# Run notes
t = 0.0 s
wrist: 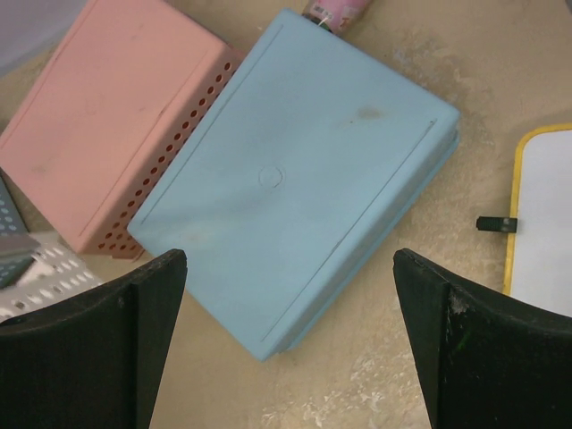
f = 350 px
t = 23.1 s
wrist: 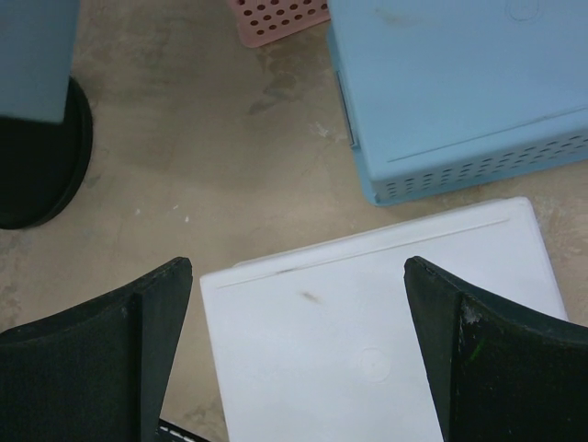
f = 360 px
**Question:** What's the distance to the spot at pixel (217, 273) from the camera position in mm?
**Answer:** Around 314 millimeters

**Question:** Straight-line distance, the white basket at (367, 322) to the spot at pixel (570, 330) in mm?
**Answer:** Around 204 millimeters

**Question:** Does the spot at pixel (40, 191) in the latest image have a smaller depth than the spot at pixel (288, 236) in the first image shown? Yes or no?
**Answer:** No

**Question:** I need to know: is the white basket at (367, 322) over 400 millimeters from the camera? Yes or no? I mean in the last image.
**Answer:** No

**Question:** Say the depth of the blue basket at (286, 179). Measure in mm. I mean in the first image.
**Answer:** Around 308 millimeters

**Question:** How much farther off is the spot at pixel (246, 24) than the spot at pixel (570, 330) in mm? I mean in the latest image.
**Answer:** Around 304 millimeters

